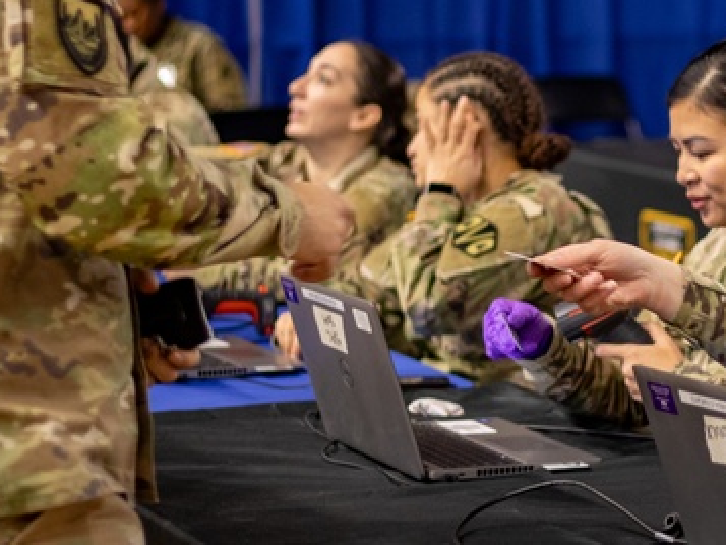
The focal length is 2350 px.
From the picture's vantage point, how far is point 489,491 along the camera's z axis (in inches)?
112

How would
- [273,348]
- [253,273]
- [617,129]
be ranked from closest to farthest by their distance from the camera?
[273,348], [253,273], [617,129]

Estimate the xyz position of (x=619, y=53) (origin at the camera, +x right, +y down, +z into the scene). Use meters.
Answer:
(1.01, -0.86, 9.18)

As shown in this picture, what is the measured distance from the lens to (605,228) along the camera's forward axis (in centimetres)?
439

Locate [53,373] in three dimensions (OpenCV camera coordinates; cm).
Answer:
(-28, 9, 213)

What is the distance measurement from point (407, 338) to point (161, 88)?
7.52 ft

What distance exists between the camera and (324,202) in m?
2.20

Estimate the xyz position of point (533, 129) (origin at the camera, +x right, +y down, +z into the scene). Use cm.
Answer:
(32, -27, 442)

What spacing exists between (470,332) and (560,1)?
5023 millimetres

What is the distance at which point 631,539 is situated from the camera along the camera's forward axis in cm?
260

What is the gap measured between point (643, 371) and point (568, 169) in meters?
5.20

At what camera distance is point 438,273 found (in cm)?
420

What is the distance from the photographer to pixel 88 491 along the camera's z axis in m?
2.11

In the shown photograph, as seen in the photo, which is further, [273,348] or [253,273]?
[253,273]

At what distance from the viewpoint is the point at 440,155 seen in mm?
4364

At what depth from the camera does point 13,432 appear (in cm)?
210

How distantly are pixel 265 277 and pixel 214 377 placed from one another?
87 centimetres

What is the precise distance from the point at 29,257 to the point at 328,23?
683 centimetres

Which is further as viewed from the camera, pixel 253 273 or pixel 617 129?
pixel 617 129

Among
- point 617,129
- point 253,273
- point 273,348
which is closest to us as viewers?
point 273,348

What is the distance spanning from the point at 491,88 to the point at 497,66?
6cm

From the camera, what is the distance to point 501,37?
9.07 meters
